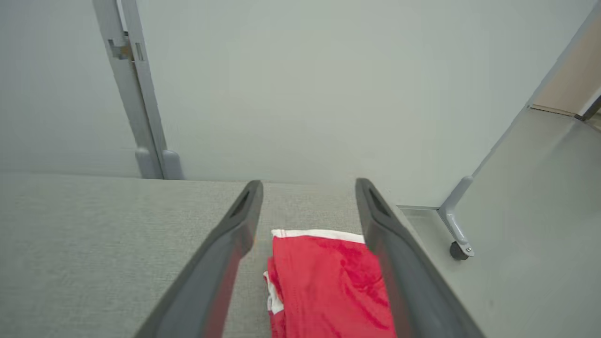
the garment at (329, 272) vs the spot at pixel (295, 160) farther - The spot at pixel (295, 160)
the spot at pixel (326, 253) distance from the garment at (329, 272) - 2.5 centimetres
distant one of the spot at pixel (362, 172), the spot at pixel (326, 253) - The spot at pixel (362, 172)
relative depth the spot at pixel (294, 34) wrt the spot at pixel (228, 234) - 41.7 centimetres
the spot at pixel (228, 234)–the spot at pixel (295, 160) distance - 63.3 centimetres
